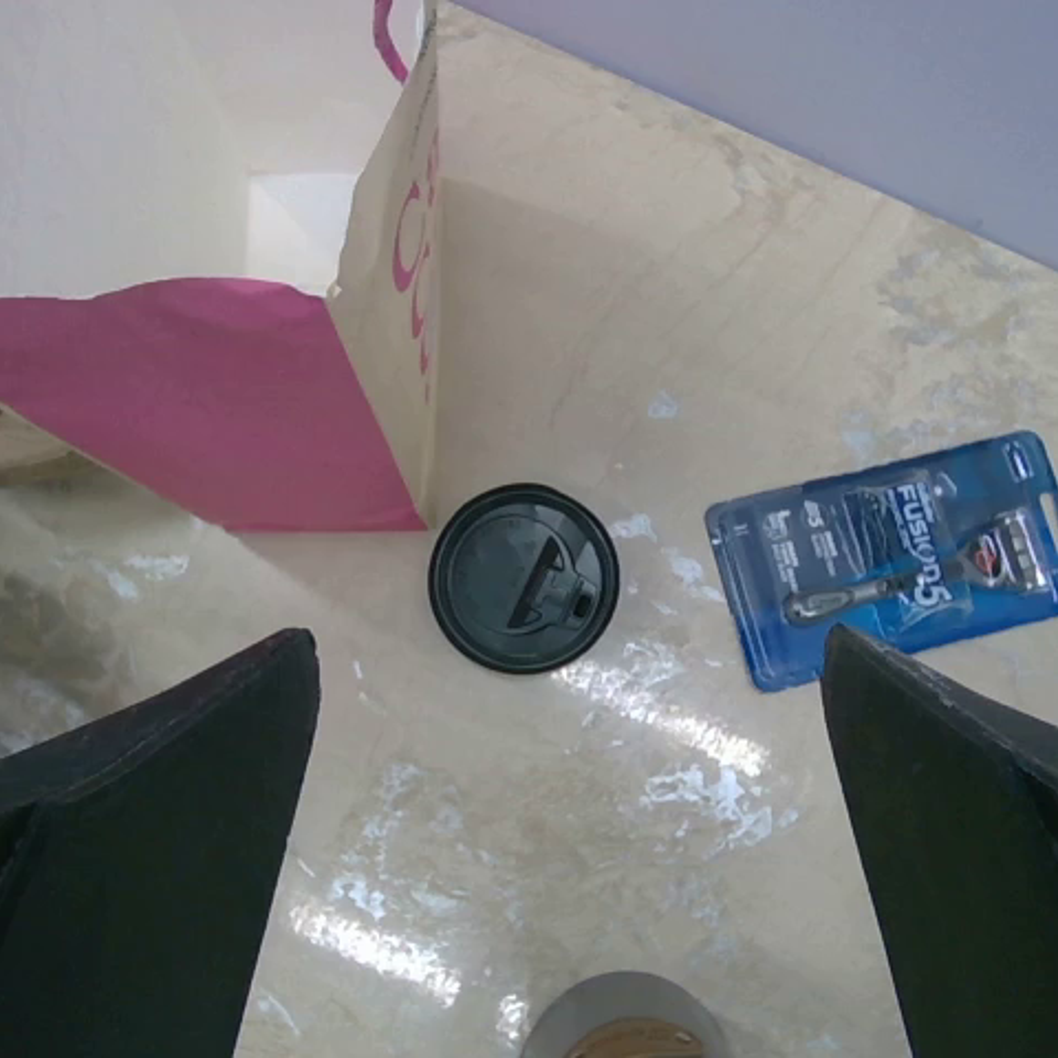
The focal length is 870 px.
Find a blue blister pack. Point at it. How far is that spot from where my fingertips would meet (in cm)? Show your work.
Where the fingertips would meet: pixel (569, 647), depth: about 14.9 cm
Blue blister pack: pixel (948, 545), depth: about 46.8 cm
Forward = object depth - fingertip depth = 46.8 - 14.9 = 31.9 cm
Right of the fingertips: about 20.2 cm
Down from the fingertips: about -1.6 cm
Straight-line distance = sqrt(forward^2 + right^2 + down^2) = sqrt(31.9^2 + 20.2^2 + (-1.6)^2) = 37.8 cm
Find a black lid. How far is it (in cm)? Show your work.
Pixel: (523, 578)
Opposite edges: (430, 579), (618, 579)
Apparent span = 618 - 430 = 188 px
Physical span: about 9.2 cm
Distance = focal length * physical span / apparent span = 870 * 9.2 / 188 = 42.6 cm
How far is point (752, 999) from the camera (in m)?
0.426
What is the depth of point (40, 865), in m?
0.072
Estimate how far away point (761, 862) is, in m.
0.438
